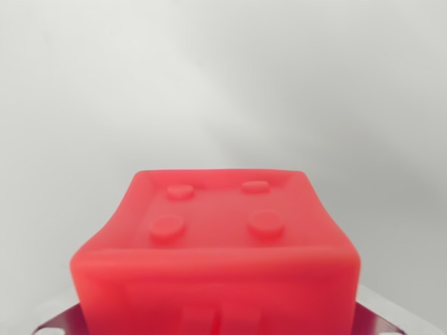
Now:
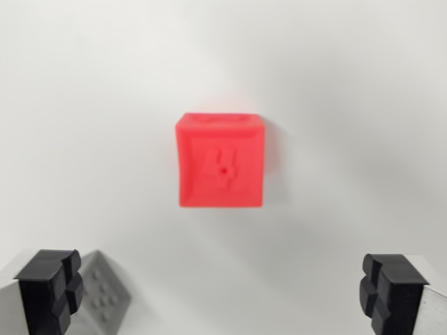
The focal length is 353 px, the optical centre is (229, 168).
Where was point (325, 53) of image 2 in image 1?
[357, 42]
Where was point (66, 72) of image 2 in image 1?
[25, 77]
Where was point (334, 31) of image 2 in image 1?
[368, 13]
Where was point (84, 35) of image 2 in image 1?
[45, 28]
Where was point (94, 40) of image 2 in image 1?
[59, 34]
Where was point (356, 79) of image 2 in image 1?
[397, 74]
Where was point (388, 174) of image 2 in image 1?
[438, 194]
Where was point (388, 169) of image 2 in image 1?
[438, 187]
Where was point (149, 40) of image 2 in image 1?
[129, 32]
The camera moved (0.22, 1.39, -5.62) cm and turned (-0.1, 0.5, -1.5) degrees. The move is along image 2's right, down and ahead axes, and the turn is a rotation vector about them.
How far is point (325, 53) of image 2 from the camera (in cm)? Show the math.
Same point in image 1: (357, 42)
Lens distortion: small
Corrected for the turn = (357, 42) rotated by (0.1, -0.5, 1.5) degrees = (357, 45)
Parallax in x = 357 - 325 = 32 px
Pixels from centre = 357 - 229 = 128 px
Depth = (focal length * move right - pixels from centre * move ahead) / parallax = (353 * 0.22 - 128 * (-5.62)) / 32 = (77.66 - (-719.36)) / 32 = 797.02 / 32 = 24.9 cm
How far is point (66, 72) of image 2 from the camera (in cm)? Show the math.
Same point in image 1: (25, 77)
Lens distortion: small
Corrected for the turn = (25, 77) rotated by (0.1, -0.5, 1.5) degrees = (23, 70)
Parallax in x = 23 - 66 = -43 px
Pixels from centre = 23 - 229 = -206 px
Depth = (focal length * move right - pixels from centre * move ahead) / parallax = (353 * 0.22 - (-206) * (-5.62)) / (-43) = (77.66 - 1157.72) / (-43) = -1080.06 / (-43) = 25.1 cm
